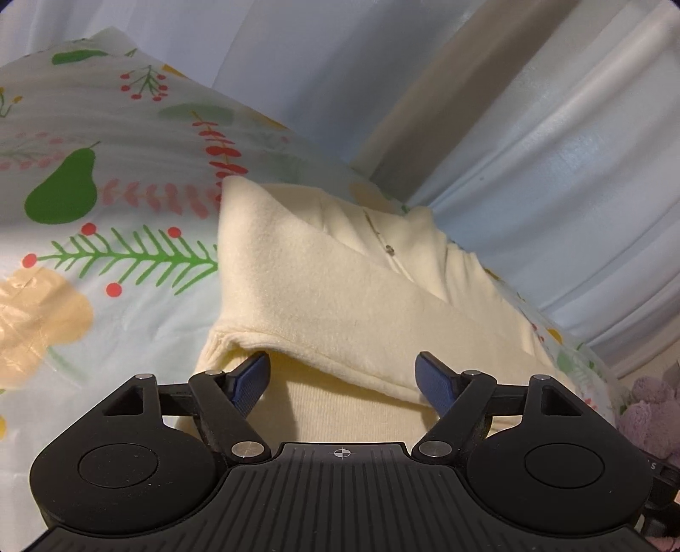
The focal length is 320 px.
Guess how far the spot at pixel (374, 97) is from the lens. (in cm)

approximately 33.9 centimetres

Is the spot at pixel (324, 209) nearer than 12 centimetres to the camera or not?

nope

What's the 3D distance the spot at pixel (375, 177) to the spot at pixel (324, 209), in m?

approximately 0.172 metres

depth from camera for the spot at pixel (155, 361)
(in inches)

approximately 5.4 inches

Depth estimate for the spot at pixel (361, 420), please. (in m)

approximately 0.173 metres

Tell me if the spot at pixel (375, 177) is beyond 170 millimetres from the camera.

yep

